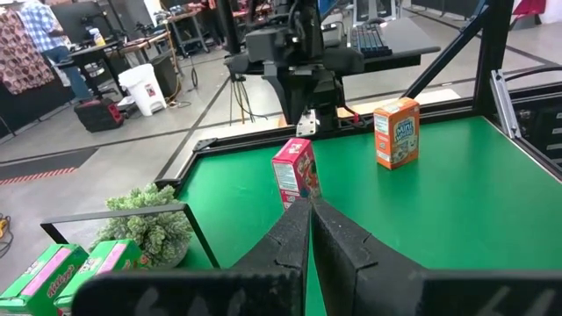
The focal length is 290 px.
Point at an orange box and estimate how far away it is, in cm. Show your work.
Pixel: (397, 117)
Endpoints: (396, 101), (396, 167)
Apparent span = 167 - 101 = 66 px
Actual span ~ 12.9 cm
Distance from the camera = focal length * actual span / apparent span = 290 * 12.9 / 66 = 56.7 cm
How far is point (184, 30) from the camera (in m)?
5.383
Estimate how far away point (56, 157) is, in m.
3.429
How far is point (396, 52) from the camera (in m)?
1.003
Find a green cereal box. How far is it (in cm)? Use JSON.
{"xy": [116, 254], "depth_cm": 29.2}
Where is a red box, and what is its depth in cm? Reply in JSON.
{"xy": [293, 159], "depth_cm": 45.6}
